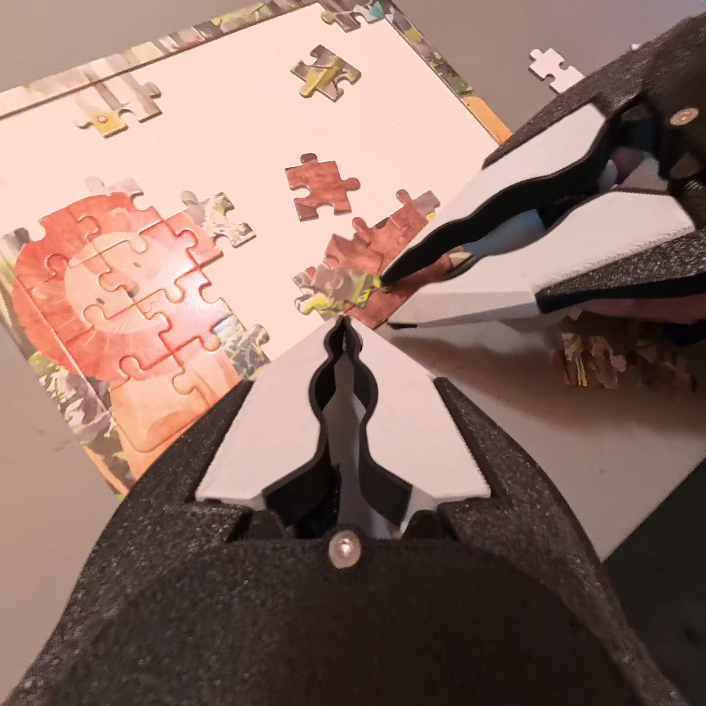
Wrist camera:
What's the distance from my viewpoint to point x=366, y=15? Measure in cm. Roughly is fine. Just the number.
21

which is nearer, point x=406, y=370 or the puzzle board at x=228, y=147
point x=406, y=370

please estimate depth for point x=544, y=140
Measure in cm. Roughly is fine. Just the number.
12

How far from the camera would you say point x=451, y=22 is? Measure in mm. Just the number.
224

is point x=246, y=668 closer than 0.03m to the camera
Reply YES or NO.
NO

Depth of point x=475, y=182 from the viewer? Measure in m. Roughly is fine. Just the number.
0.14

